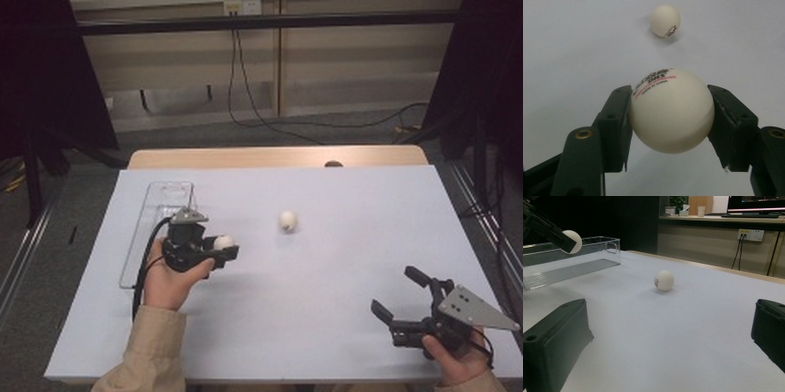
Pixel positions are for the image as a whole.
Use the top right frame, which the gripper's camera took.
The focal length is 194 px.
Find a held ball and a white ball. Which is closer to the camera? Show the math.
Held ball: at (665, 19), depth ≈ 23.5 cm
White ball: at (673, 111), depth ≈ 6.8 cm
Comparison: 6.8 < 23.5
Closer to the camera: white ball
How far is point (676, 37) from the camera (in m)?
0.269
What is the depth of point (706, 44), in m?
0.276
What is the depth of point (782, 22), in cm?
35.0
